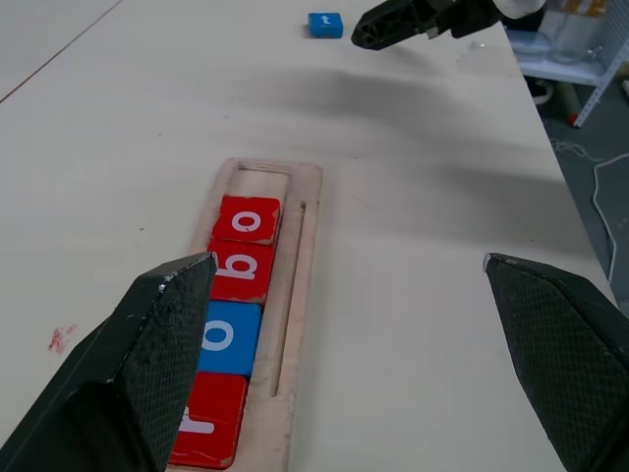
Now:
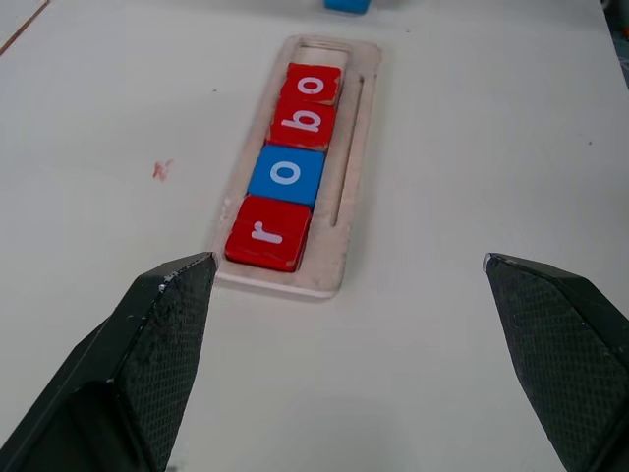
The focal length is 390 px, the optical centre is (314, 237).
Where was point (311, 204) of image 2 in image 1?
[247, 373]
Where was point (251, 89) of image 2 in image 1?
[182, 227]
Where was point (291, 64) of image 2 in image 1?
[225, 197]
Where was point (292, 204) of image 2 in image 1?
[225, 376]
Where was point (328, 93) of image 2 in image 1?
[266, 230]
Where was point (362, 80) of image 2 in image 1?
[303, 206]
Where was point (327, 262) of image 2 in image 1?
[268, 449]
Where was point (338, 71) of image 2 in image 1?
[276, 202]
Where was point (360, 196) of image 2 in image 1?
[304, 352]
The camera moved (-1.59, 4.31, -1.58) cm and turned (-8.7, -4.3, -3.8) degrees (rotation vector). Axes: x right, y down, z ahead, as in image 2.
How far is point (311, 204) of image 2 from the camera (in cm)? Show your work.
In image 1: (247, 373)
Lens distortion: small
Without the rotation = (247, 373) rotated by (8.7, 4.3, 3.8) degrees = (272, 305)
Shift in y = 305 - 204 = 101 px
Pixels from centre = 305 - 237 = 68 px
Depth = (focal length · move down - pixels from centre · move ahead) / shift = (390 · 4.31 - 68 · (-1.58)) / 101 = (1680.9 - (-107.44)) / 101 = 1788.34 / 101 = 17.7 cm
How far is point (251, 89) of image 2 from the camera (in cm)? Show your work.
In image 1: (182, 227)
Lens distortion: small
Without the rotation = (182, 227) rotated by (8.7, 4.3, 3.8) degrees = (215, 160)
Shift in y = 160 - 89 = 71 px
Pixels from centre = 160 - 237 = -77 px
Depth = (focal length · move down - pixels from centre · move ahead) / shift = (390 · 4.31 - (-77) · (-1.58)) / 71 = (1680.9 - 121.66) / 71 = 1559.24 / 71 = 22.0 cm
